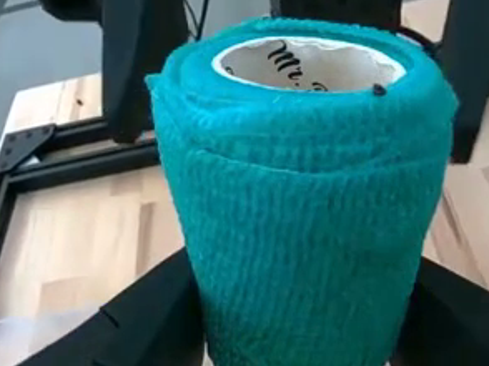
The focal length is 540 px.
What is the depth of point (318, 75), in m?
0.087
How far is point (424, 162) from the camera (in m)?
0.068
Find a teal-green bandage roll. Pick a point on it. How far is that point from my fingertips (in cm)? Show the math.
Where the fingertips would meet: pixel (295, 262), depth: about 11.0 cm
Teal-green bandage roll: pixel (305, 105), depth: about 6.3 cm
Ahead = object depth - fingertip depth = 6.3 - 11.0 = -4.7 cm
Right of the fingertips: about -0.3 cm
Down from the fingertips: about -2.6 cm
Straight-line distance = sqrt(ahead^2 + right^2 + down^2) = sqrt((-4.7)^2 + (-0.3)^2 + (-2.6)^2) = 5.4 cm
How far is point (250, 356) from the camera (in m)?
0.083
